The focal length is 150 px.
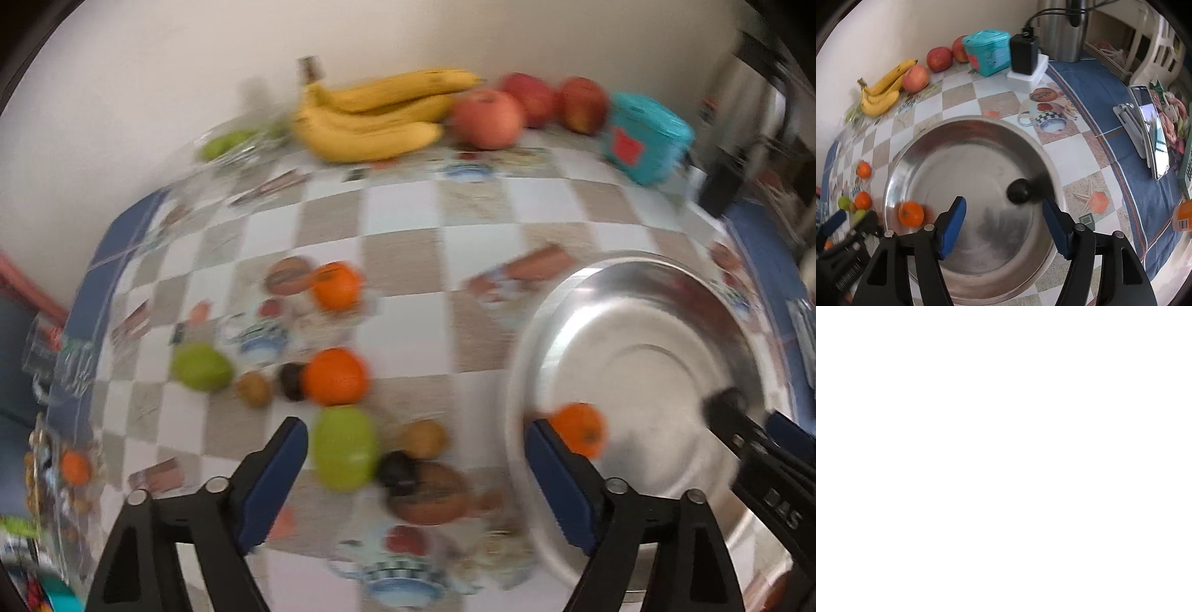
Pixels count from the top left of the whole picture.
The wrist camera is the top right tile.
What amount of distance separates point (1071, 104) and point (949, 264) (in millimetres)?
304

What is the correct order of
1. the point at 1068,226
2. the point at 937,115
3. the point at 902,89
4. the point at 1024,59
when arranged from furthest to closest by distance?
the point at 902,89 > the point at 937,115 > the point at 1024,59 > the point at 1068,226

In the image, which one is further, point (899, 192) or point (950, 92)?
point (950, 92)

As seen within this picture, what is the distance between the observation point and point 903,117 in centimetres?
24.8

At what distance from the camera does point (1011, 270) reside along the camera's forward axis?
0.426 ft

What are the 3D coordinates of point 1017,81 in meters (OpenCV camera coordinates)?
(0.024, -0.136, 0.218)

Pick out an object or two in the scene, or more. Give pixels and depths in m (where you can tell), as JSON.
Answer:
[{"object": "dark round fruit", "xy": [1018, 191], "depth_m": 0.151}, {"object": "stand", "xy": [1131, 130]}, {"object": "orange", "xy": [911, 213], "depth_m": 0.145}, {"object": "steel bowl", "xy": [969, 165], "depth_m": 0.190}, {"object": "metal kettle", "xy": [1063, 31]}, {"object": "white block", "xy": [1026, 80], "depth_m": 0.208}]

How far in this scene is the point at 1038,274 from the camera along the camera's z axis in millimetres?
103

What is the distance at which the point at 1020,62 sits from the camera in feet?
0.62

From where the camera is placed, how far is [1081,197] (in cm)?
15.7

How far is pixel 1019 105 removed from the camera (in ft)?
0.72

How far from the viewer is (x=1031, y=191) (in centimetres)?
15.1

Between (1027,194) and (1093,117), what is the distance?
0.567 feet

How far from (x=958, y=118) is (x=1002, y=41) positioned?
17.5 cm

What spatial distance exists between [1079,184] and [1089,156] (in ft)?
0.14

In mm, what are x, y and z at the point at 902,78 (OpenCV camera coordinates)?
(-272, -223, 267)

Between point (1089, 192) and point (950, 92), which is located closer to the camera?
point (1089, 192)

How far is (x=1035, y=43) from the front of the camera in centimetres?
15.7
